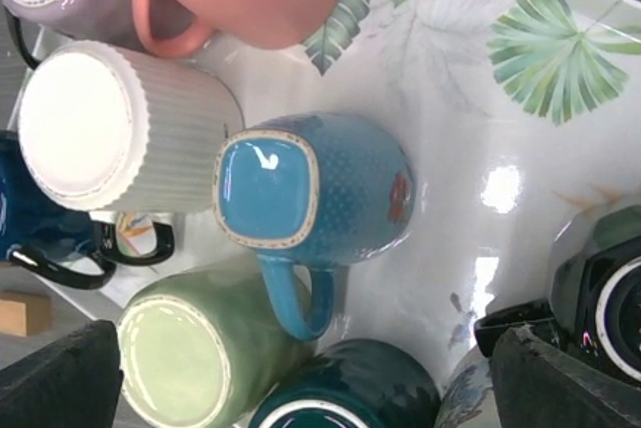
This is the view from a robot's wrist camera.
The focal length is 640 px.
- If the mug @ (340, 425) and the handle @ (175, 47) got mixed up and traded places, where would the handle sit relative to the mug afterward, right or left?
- right
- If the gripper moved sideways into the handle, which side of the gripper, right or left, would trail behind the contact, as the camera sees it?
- right
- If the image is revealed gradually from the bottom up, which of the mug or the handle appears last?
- the handle
